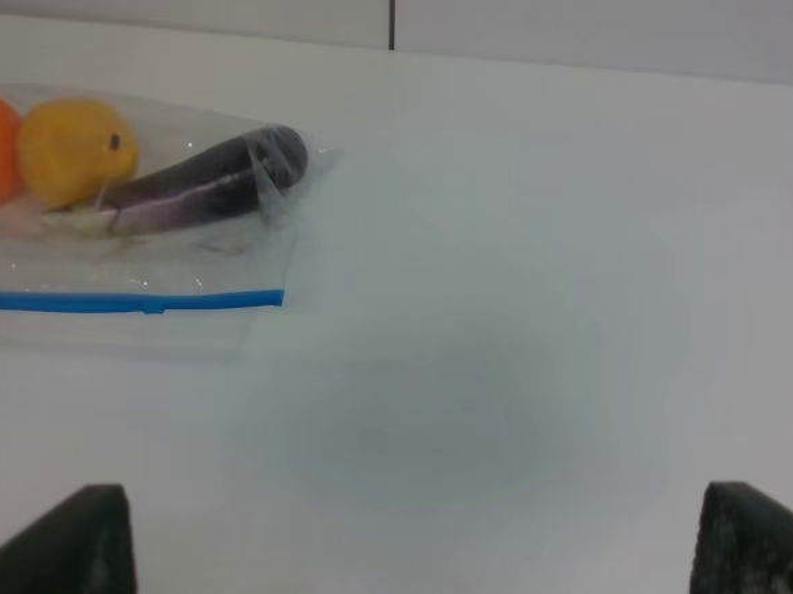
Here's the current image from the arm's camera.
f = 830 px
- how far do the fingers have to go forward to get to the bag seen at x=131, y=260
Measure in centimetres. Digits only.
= 40.4
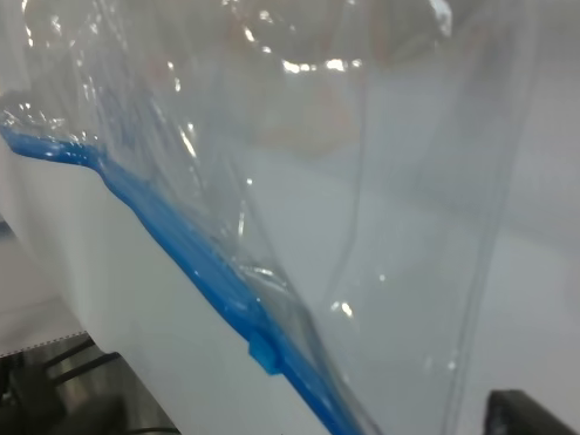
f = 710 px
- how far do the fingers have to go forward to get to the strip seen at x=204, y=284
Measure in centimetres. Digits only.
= 21.3
